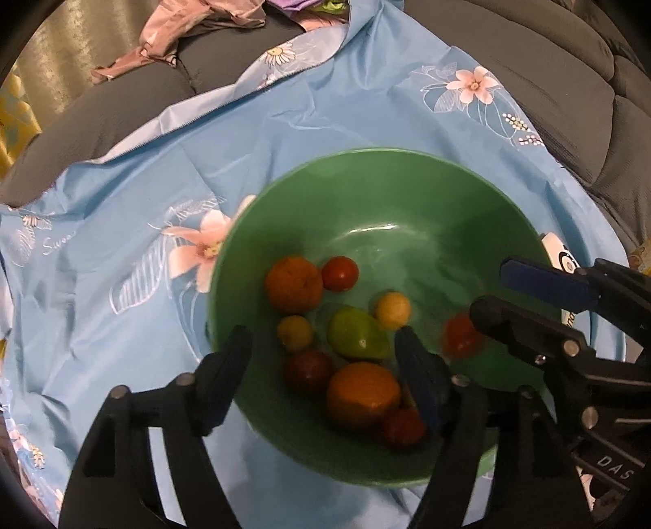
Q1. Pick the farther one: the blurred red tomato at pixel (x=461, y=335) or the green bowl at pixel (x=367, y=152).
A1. the green bowl

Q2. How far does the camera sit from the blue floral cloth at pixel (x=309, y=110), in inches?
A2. ~13.3 inches

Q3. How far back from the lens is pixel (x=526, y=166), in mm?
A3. ~266 millimeters

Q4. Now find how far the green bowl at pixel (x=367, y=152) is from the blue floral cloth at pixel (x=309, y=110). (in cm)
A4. ~24.1 centimeters

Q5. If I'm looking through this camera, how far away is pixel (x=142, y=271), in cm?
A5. ~18.6 centimeters

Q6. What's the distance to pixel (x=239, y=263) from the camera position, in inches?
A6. ~5.6 inches

